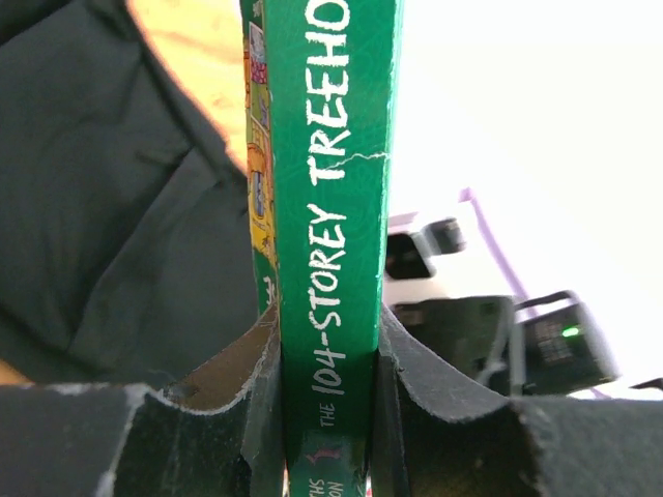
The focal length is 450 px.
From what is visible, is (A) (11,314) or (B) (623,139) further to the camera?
(B) (623,139)

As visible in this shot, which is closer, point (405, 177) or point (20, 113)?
point (20, 113)

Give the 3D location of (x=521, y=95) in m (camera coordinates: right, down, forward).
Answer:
(0.282, -0.227, 0.662)

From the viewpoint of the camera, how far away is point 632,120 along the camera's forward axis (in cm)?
62.1

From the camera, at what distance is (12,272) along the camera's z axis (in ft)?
0.842

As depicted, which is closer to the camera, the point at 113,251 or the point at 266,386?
the point at 266,386

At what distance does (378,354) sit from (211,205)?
38.0cm

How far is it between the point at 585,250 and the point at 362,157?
0.700 m

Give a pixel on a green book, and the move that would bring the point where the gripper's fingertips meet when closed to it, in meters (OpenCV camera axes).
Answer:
[334,187], offset (0.001, -0.030, -0.066)

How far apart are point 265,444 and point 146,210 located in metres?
0.332

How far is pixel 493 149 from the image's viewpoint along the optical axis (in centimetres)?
69.0

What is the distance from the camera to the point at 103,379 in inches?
11.73

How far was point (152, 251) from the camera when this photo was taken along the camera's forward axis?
37.1 cm

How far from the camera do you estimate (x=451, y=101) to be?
69.7 centimetres

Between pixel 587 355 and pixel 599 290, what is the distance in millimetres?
454

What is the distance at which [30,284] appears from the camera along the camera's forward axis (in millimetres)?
265

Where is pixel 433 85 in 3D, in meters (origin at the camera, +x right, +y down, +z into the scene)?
(0.160, -0.255, 0.701)

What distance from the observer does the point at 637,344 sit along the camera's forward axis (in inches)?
26.12
